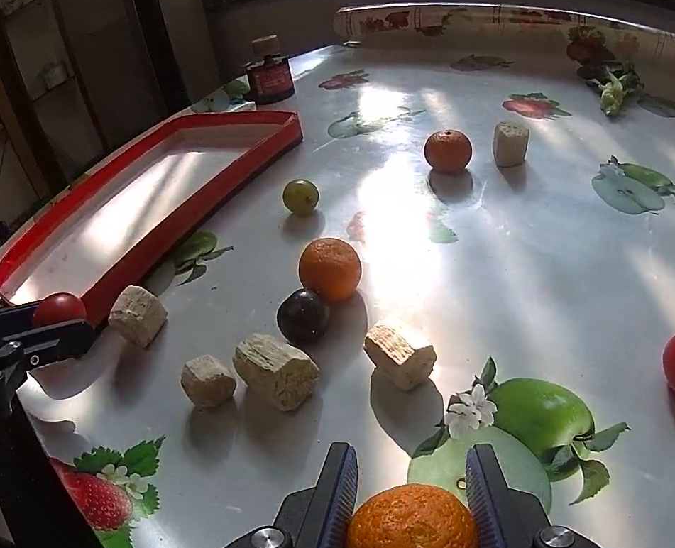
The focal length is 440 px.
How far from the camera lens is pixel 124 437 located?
0.671 feet

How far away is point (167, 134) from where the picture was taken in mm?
506

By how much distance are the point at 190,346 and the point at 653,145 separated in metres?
0.432

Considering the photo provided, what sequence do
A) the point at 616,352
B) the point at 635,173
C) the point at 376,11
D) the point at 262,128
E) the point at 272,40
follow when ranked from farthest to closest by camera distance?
the point at 376,11, the point at 272,40, the point at 262,128, the point at 635,173, the point at 616,352

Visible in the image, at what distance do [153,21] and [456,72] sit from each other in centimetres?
176.8

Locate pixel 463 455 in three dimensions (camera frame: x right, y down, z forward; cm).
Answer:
(5.1, 7.4, 16.4)

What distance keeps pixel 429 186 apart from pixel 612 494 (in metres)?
0.245

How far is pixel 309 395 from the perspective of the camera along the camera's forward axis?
0.203 m

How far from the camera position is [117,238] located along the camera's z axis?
365mm

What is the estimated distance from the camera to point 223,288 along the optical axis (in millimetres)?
277

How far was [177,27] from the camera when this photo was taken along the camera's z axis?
173.5 cm

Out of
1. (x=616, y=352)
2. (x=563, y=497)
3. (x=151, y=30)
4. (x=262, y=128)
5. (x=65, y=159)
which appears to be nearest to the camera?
(x=563, y=497)

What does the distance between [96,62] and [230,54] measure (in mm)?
703

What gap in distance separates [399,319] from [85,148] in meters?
2.252

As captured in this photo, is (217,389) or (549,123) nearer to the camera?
(217,389)

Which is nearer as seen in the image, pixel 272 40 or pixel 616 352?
pixel 616 352

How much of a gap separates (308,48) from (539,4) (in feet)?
3.374

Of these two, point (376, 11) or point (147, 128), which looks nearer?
point (376, 11)

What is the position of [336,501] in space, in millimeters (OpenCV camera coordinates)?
(-2, 49, 86)

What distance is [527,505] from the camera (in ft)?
0.249

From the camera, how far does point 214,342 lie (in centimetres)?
24.3

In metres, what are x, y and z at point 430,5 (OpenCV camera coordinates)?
(0.123, -0.428, 0.583)

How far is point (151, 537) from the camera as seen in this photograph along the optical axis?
153mm
